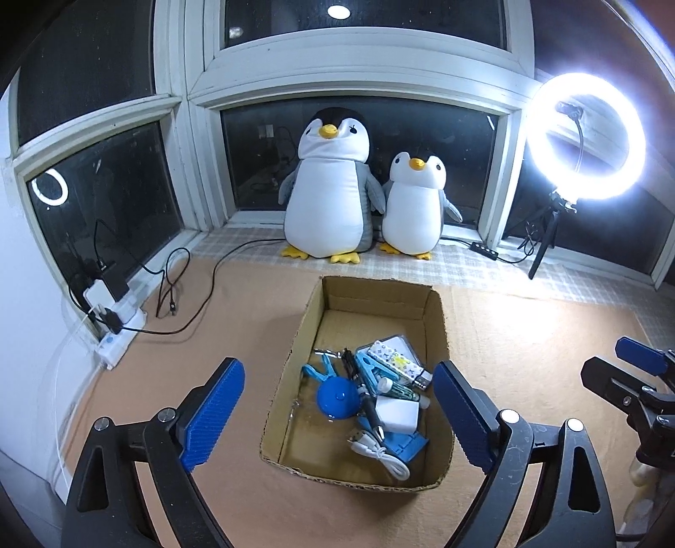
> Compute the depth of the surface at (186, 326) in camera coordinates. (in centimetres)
37.8 cm
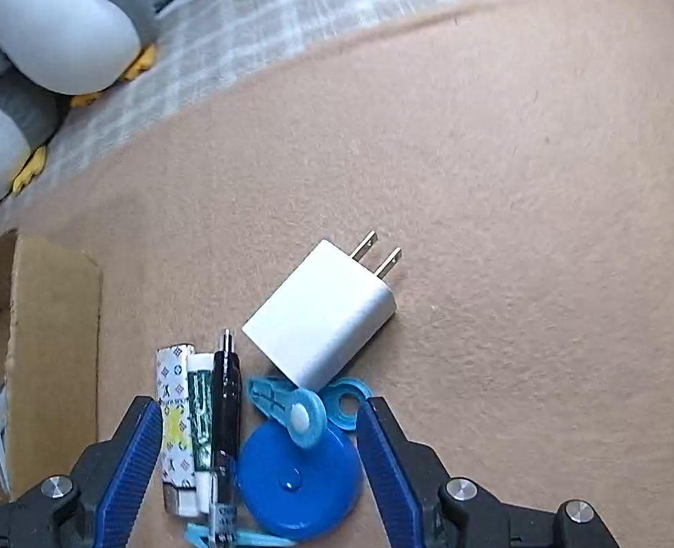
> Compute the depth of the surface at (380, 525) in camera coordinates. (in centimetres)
13.9 cm
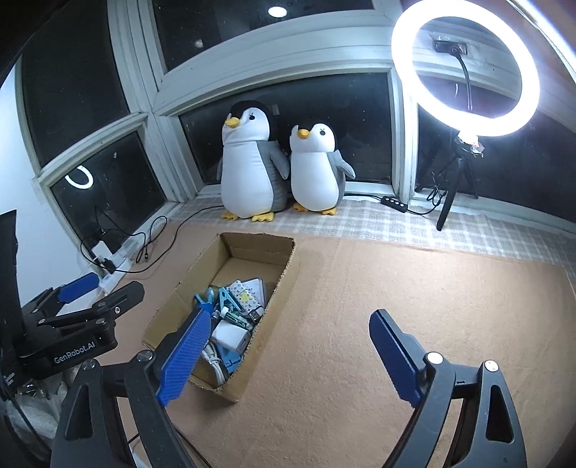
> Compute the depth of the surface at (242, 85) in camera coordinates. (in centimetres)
42.6 cm
